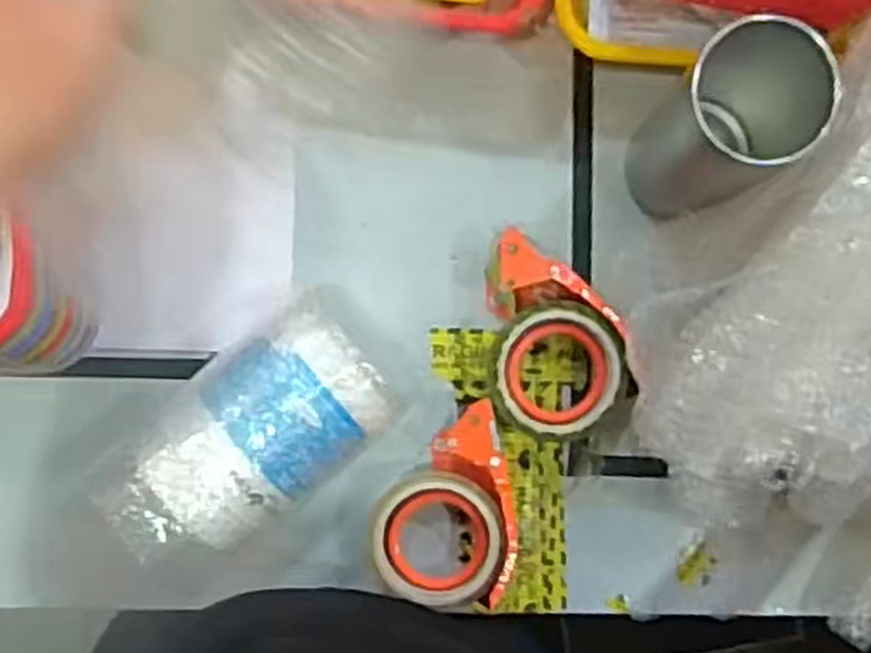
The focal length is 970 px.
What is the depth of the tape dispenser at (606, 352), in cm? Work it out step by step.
Edges: (515, 226), (539, 433)
True size: about 15.1 cm
Apparent size = sqrt((539 - 515)^2 + (433 - 226)^2) = 208 px
Depth = focal length * true size / apparent size = 970 * 15.1 / 208 = 70.4 cm
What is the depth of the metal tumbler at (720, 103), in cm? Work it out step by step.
Edges: (813, 27), (657, 219)
True size: about 16.6 cm
Apparent size = sqrt((813 - 657)^2 + (219 - 27)^2) = 247 px
Depth = focal length * true size / apparent size = 970 * 16.6 / 247 = 65.2 cm
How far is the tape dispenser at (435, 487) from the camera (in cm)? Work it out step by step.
Edges: (467, 406), (467, 607)
True size: about 14.6 cm
Apparent size = 607 - 406 = 201 px
Depth = focal length * true size / apparent size = 970 * 14.6 / 201 = 70.5 cm
